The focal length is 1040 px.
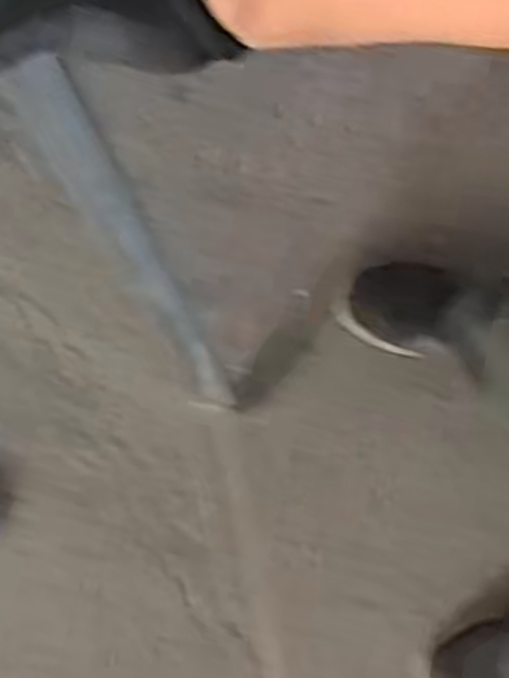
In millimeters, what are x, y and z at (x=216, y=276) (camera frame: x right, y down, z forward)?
(-47, -77, 1278)

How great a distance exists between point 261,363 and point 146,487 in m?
0.202

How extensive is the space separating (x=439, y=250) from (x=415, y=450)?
9.82 inches

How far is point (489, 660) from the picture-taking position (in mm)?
1283

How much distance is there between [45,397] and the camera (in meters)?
1.272

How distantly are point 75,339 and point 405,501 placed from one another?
0.447 meters

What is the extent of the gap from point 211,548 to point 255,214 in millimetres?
404

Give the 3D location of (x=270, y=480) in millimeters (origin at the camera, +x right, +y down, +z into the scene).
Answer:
(18, 166, 1309)

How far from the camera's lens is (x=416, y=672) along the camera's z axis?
1317 mm

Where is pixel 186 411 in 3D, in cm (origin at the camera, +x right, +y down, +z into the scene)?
(-8.3, 8.5, 129.2)

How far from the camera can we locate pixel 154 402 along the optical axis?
1289 millimetres

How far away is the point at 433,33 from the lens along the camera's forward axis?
0.432 metres

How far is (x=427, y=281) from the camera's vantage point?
49.55 inches

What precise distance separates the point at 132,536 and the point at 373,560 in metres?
0.290

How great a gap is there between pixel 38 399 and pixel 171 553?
0.241m

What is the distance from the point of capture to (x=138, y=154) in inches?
50.34

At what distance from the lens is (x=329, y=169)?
4.318 ft

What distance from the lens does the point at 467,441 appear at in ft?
4.335
